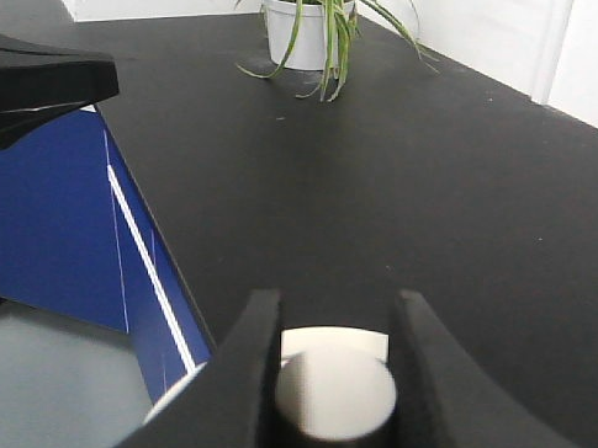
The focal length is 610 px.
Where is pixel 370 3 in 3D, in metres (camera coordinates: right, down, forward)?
(0.141, -0.434, 1.160)

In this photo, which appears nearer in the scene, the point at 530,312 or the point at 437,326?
the point at 437,326

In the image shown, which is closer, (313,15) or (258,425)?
(258,425)

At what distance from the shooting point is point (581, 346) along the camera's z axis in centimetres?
54.8

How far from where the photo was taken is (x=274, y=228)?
2.288 ft

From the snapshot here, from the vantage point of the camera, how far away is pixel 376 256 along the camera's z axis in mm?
656

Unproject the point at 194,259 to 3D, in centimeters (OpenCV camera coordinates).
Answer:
(-10.8, 3.6, 64.3)

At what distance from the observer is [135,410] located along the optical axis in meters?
1.45

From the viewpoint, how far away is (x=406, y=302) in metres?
0.11

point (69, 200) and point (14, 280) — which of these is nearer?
point (69, 200)

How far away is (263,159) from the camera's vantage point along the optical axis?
84.0 cm

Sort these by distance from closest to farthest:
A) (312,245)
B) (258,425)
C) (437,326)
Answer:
(258,425) < (437,326) < (312,245)

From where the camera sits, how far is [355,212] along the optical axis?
731 millimetres

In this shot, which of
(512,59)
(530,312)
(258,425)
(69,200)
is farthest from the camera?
(69,200)

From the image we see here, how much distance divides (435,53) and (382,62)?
153 millimetres

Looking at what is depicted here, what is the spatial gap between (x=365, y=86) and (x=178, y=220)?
1.750ft

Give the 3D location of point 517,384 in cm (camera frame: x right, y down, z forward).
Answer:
(18.4, 13.5, 51.0)

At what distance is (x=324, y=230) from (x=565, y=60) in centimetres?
60.9

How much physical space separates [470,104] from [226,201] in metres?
0.53

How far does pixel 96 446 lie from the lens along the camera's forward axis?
1377 mm

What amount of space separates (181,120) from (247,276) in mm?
402

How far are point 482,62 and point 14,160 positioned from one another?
40.36 inches

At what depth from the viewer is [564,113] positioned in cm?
103.0
